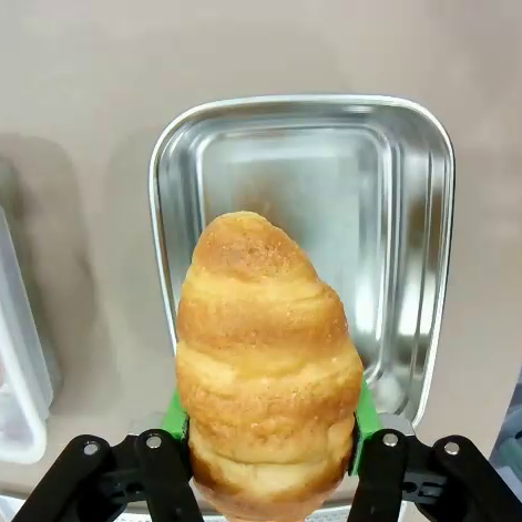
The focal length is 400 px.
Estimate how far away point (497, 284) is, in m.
0.238
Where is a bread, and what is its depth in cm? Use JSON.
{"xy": [270, 368], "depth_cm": 9.6}
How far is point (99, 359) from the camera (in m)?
0.244
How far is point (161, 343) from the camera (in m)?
0.241
